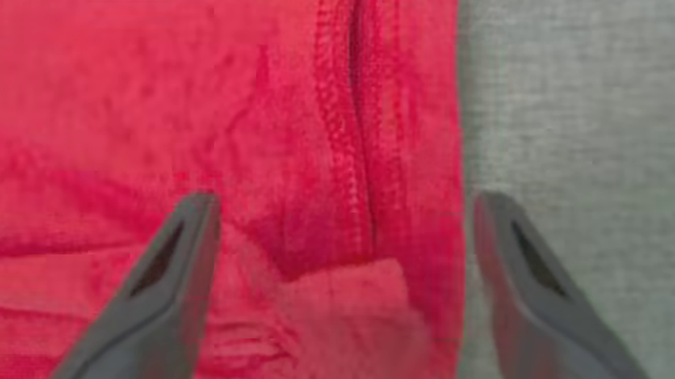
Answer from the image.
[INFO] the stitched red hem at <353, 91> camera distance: 13.2 centimetres
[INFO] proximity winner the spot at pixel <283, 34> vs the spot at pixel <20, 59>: the spot at pixel <283, 34>
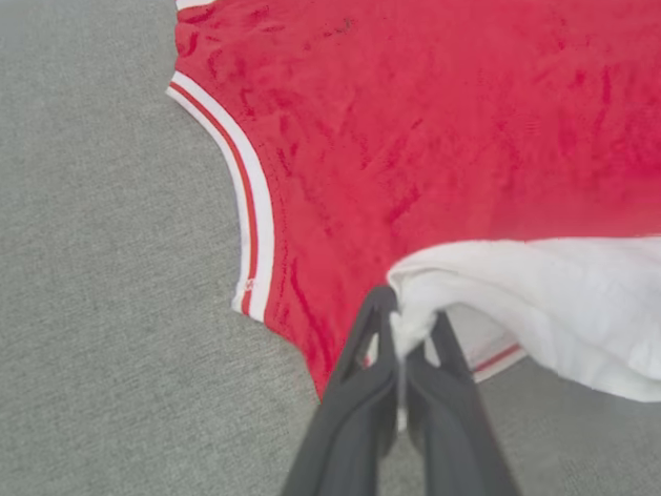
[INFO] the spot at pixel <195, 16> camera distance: 34.6 centimetres
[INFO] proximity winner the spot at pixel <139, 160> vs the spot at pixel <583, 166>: the spot at pixel <583, 166>
